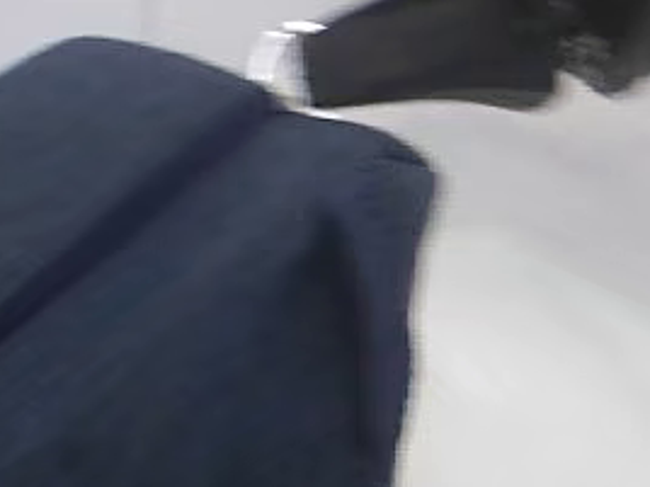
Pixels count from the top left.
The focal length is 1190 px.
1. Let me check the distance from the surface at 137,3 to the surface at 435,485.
around 31.0 cm
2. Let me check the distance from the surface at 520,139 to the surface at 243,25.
around 17.0 cm
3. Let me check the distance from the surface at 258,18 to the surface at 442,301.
around 24.1 cm
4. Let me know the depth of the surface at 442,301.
around 54.5 cm
